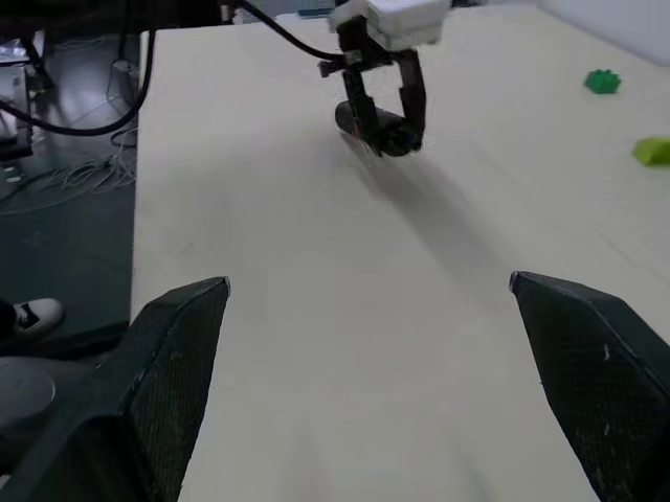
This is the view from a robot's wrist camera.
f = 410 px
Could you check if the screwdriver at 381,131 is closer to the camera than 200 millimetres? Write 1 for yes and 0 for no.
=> 0
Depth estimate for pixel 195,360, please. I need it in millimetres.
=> 79 millimetres.
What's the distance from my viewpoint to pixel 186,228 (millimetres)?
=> 340 millimetres.
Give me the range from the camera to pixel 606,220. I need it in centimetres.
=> 36.6 centimetres.
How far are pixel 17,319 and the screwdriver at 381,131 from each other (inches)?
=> 42.2 inches.
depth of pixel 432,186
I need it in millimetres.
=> 387 millimetres.
